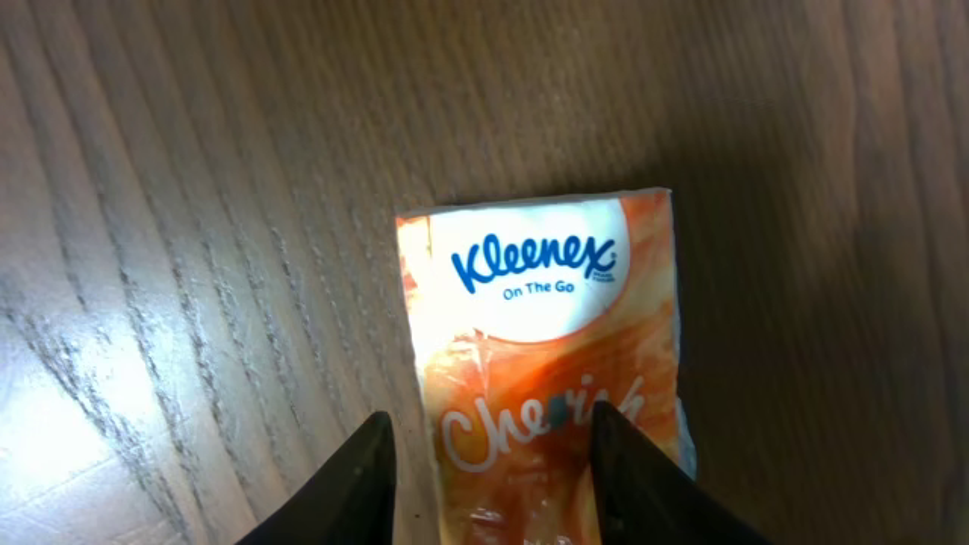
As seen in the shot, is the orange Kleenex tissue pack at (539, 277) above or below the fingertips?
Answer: Above
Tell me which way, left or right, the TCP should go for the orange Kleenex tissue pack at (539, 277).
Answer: Right
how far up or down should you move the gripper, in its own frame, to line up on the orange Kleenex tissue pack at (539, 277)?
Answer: 0.034m up
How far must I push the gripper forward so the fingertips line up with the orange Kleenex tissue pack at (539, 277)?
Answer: 0.006m
